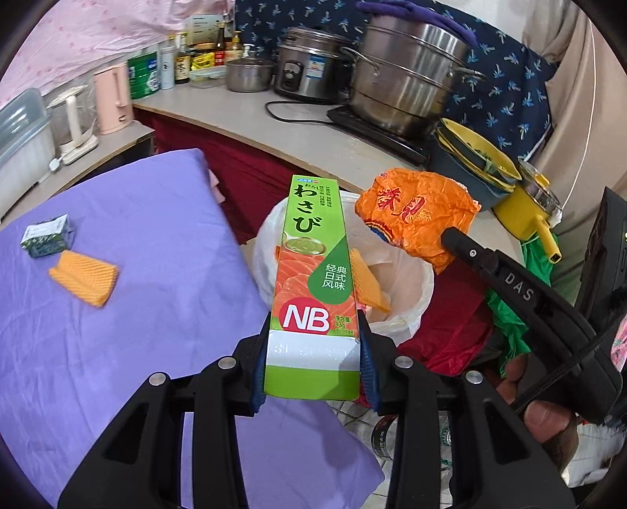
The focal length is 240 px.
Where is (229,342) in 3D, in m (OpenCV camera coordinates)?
(-0.096, 0.099, 0.246)

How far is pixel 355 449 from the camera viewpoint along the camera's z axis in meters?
0.200

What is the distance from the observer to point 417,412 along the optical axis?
0.164 feet

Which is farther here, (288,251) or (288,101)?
(288,101)

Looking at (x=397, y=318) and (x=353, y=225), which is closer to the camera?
(x=397, y=318)

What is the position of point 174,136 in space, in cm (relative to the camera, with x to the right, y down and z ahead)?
(-47.8, -40.4, 65.1)

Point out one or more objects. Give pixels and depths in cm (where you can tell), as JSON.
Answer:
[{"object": "purple table", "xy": [137, 333], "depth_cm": 21.6}, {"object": "small green carton", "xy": [46, 237]}, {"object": "orange foam net", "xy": [84, 278]}, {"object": "white trash bag", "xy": [415, 282], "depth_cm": 35.1}, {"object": "wrapper", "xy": [415, 211], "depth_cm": 20.9}, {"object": "rice cooker", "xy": [310, 62], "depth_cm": 55.6}]

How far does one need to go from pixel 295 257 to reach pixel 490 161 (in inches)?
18.21

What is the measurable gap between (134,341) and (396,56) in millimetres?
676

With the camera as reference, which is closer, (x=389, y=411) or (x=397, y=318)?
(x=389, y=411)

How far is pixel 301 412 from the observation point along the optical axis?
0.216 meters

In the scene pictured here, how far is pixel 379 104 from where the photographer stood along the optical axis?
47.5 centimetres

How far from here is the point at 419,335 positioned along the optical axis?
65.6cm

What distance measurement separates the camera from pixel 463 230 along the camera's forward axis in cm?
17.1

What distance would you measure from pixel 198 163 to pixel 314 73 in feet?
1.515

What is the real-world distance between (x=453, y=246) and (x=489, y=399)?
136 mm

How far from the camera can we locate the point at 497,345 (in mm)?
569

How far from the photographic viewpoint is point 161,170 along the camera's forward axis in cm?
39.3
